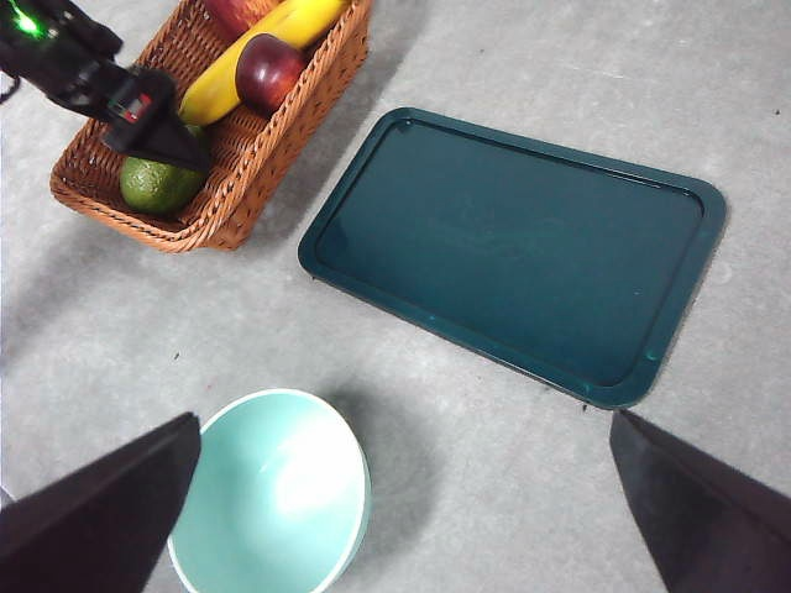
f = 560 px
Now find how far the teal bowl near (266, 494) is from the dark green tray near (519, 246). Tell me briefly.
Around 23.8 centimeters, point to point.

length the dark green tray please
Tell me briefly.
I'd put the dark green tray at 27.4 centimeters.

